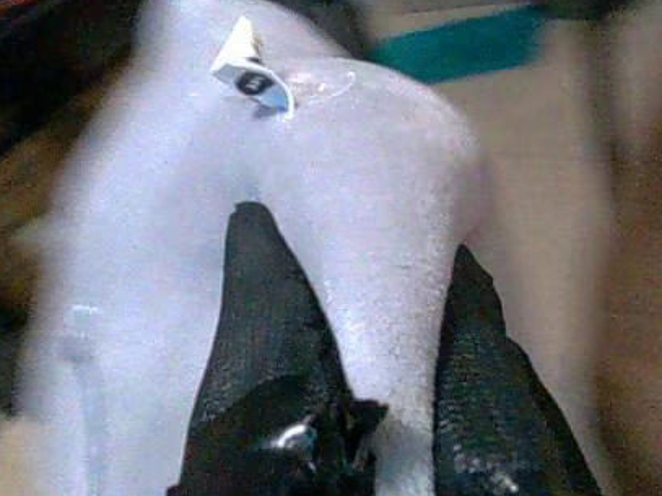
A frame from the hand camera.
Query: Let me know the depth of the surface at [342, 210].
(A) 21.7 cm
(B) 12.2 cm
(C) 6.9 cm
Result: C
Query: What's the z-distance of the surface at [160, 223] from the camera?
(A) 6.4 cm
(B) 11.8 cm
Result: B
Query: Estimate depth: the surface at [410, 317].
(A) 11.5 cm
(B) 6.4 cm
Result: B
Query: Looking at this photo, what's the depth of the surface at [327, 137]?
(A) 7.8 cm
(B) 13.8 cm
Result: A
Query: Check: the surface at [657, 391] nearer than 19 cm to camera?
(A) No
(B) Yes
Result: A
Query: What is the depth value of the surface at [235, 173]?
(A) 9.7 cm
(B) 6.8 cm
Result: A
